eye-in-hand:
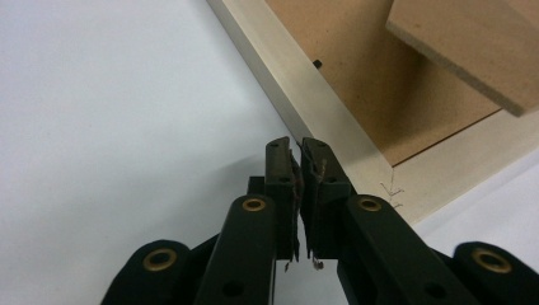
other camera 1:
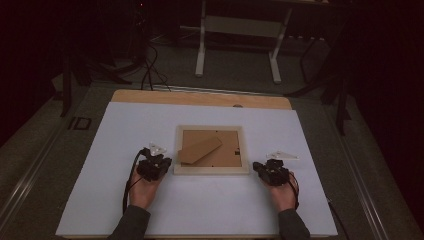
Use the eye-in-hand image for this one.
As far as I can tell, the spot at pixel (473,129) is fifteen centimetres from the camera.
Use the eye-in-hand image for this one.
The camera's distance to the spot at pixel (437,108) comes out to sixteen centimetres.
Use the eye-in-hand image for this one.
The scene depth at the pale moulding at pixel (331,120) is thirteen centimetres.
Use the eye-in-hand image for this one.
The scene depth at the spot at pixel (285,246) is eight centimetres.
